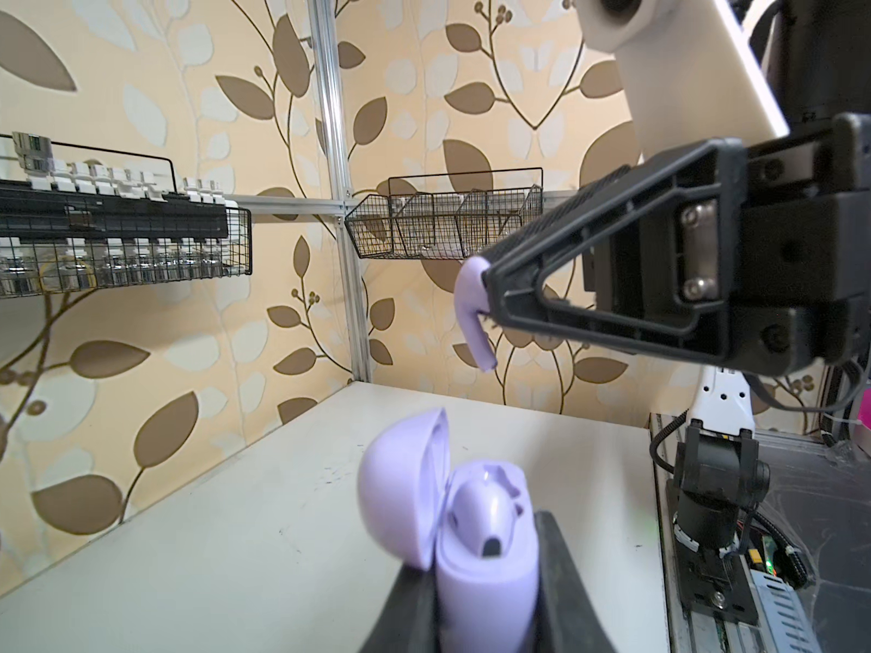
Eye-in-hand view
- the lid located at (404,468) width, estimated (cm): 1.9
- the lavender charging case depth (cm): 7.2
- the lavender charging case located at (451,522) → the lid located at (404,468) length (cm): 1.4
